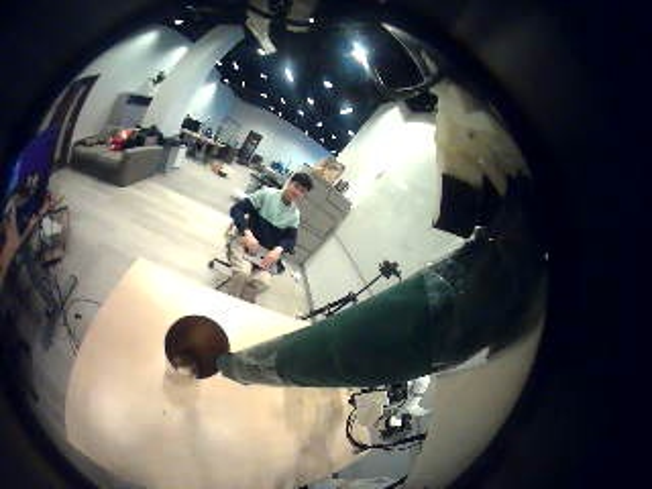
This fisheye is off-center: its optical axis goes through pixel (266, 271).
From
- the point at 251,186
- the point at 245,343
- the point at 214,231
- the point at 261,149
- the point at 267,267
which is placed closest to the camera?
the point at 245,343

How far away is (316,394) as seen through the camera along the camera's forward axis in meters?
0.521

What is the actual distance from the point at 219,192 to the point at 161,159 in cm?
143.3

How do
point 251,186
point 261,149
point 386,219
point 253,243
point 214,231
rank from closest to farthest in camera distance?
point 253,243, point 386,219, point 214,231, point 251,186, point 261,149

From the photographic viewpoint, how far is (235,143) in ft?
17.211

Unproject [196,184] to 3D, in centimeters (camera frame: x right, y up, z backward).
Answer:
(-157.9, 189.4, -284.1)

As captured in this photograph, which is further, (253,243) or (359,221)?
(359,221)

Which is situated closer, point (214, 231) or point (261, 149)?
point (214, 231)

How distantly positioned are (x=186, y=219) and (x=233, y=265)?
1420 millimetres

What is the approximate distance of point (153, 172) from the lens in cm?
210.6

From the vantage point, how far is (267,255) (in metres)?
1.150

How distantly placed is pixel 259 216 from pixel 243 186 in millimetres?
3937

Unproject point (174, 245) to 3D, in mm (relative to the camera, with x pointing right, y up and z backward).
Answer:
(-1047, 284, -1499)

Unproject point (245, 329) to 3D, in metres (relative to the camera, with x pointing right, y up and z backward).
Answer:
(-0.094, -0.230, -0.578)

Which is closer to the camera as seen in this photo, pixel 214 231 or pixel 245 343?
pixel 245 343

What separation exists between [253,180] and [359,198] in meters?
3.926

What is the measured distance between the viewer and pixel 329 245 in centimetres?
221.3

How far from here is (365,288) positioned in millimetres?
1006

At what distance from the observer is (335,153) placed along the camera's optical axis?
556.2 centimetres

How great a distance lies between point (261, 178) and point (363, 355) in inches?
213.00

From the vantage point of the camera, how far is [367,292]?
133.5 cm

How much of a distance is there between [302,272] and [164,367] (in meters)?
2.370

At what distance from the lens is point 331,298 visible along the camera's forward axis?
174.8 cm
